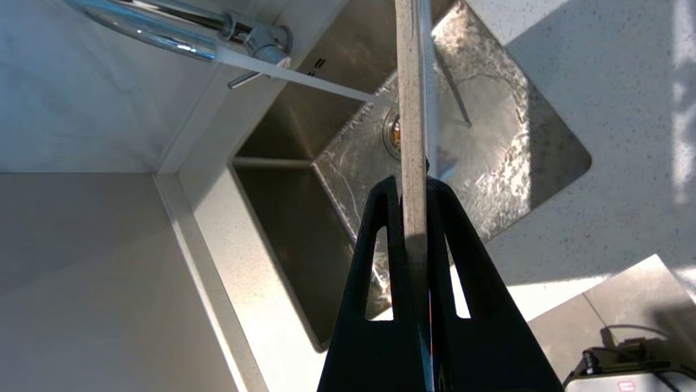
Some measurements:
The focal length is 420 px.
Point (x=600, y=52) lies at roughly 411 millimeters from the camera.
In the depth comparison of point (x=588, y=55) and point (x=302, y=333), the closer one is point (x=588, y=55).
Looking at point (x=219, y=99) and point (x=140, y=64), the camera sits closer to point (x=140, y=64).
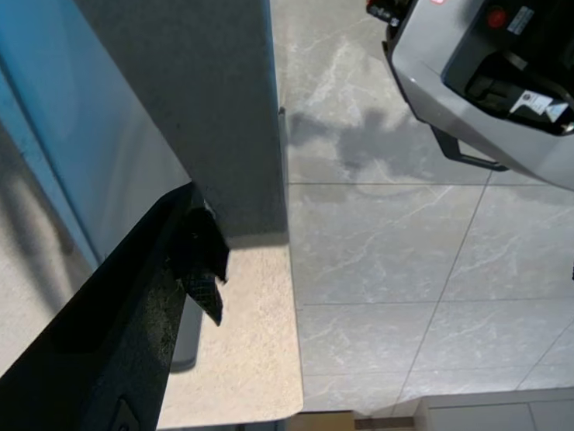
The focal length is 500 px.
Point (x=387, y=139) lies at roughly 1051 millimeters from the camera.
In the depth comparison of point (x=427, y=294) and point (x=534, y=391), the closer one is point (x=427, y=294).
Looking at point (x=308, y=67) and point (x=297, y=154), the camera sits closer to point (x=308, y=67).
